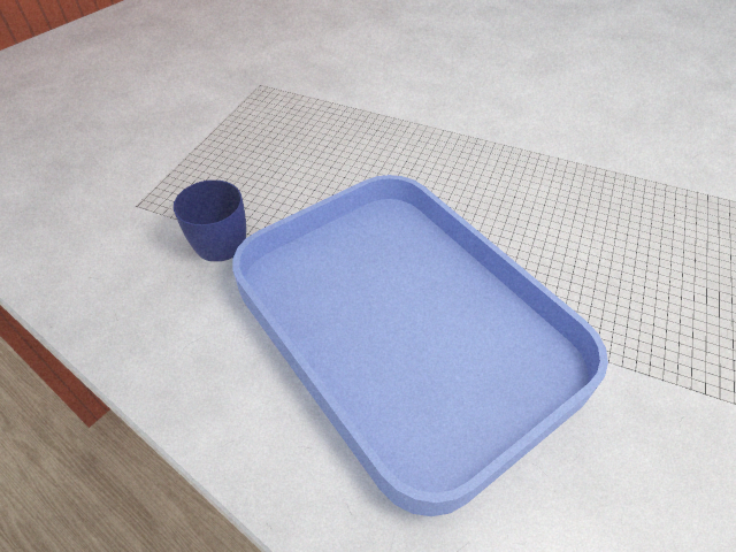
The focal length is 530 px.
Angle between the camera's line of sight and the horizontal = 50°
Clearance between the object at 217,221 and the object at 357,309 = 0.9 centimeters
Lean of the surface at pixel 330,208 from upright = 1°
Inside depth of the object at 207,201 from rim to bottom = 4.1 centimeters
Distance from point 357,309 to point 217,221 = 15.0 centimeters
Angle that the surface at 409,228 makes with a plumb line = 90°
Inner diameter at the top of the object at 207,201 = 4.9 centimeters
